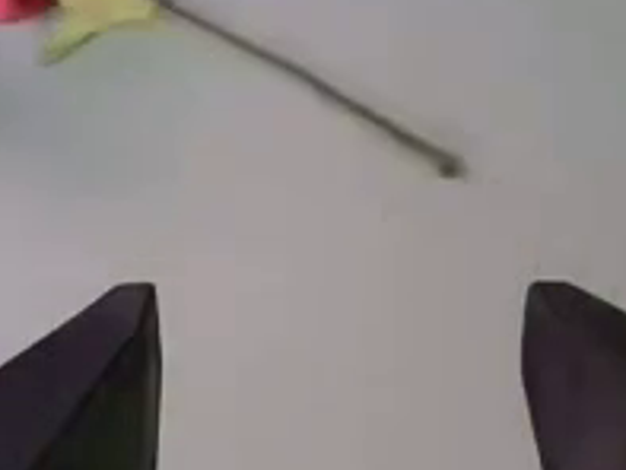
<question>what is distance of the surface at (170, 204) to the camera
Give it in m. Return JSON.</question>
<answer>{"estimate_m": 0.339}</answer>
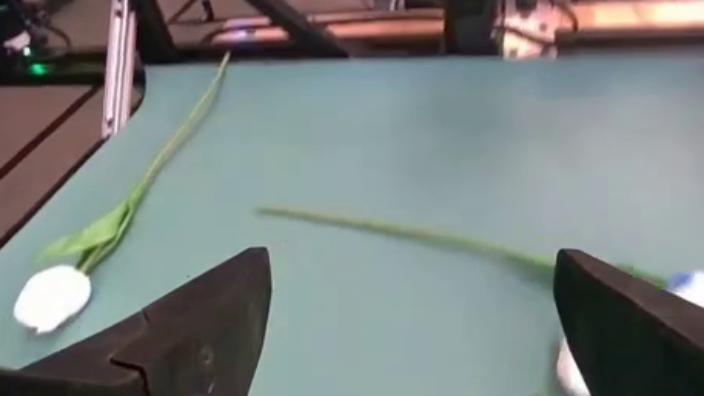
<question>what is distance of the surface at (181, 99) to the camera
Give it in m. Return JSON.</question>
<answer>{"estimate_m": 0.557}</answer>
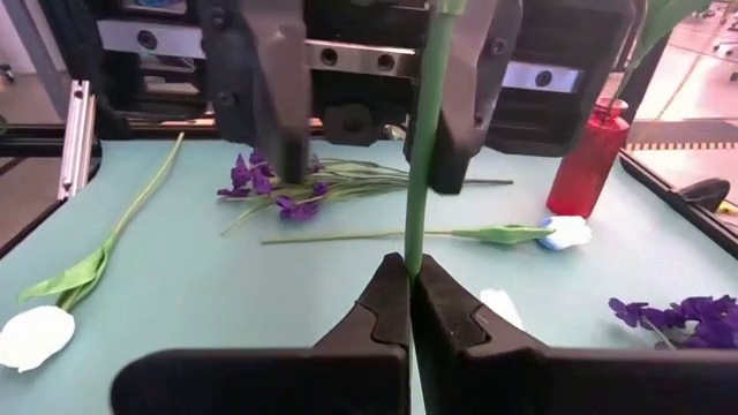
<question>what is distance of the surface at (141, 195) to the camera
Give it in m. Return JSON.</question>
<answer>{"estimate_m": 0.444}</answer>
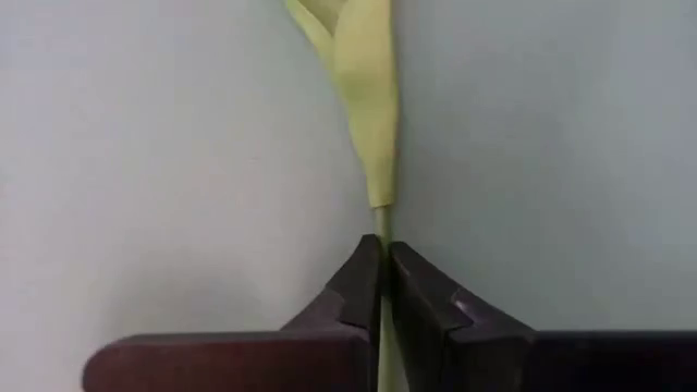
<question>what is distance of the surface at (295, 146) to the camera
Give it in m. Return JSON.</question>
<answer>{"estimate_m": 0.093}</answer>
